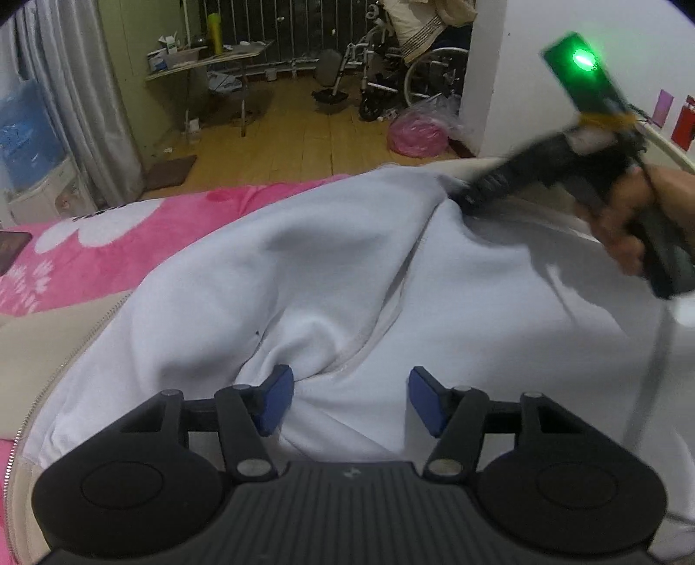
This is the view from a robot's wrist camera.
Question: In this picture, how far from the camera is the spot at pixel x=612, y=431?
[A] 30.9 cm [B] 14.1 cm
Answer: [B] 14.1 cm

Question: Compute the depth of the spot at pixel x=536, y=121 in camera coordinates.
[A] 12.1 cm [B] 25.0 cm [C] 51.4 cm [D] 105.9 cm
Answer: [D] 105.9 cm

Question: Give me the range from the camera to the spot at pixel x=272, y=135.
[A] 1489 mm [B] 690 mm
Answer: [A] 1489 mm

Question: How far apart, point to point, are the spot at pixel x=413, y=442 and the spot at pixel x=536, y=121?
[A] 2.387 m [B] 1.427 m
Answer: [B] 1.427 m

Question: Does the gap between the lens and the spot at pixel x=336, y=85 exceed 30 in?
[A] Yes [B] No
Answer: [A] Yes

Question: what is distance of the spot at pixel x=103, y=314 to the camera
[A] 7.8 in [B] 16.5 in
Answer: [A] 7.8 in

